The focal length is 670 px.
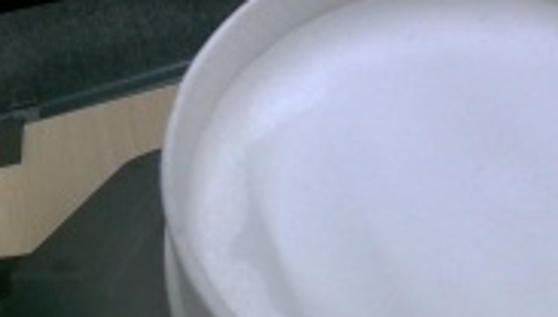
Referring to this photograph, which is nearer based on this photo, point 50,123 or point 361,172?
point 361,172

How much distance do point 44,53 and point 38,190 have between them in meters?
1.157

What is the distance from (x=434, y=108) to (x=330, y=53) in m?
0.016

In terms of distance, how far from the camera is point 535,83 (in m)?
0.083

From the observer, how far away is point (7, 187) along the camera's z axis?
20.10 inches

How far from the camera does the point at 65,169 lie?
0.514m

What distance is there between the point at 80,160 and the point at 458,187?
0.470 metres

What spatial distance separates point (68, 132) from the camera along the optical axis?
534 mm

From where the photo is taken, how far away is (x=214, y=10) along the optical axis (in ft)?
5.167

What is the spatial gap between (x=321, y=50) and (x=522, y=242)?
0.119 feet

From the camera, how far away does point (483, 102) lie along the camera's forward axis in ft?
0.269

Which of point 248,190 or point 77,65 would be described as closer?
point 248,190

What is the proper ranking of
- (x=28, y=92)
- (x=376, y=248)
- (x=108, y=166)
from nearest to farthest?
(x=376, y=248) < (x=108, y=166) < (x=28, y=92)

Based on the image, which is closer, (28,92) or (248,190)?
(248,190)

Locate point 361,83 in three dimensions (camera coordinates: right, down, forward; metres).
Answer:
(0.011, -0.010, 0.085)

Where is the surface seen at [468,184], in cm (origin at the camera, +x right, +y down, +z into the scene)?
(2.2, 0.3, 7.6)

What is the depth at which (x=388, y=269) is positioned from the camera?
71mm

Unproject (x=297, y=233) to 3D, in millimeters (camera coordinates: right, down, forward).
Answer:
(2, 8, 74)

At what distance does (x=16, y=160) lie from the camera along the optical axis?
0.524 meters

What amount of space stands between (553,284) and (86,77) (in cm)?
152.1

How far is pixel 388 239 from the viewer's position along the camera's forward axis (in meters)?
0.073

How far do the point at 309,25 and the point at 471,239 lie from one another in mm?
37

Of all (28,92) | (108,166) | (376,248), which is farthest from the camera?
(28,92)
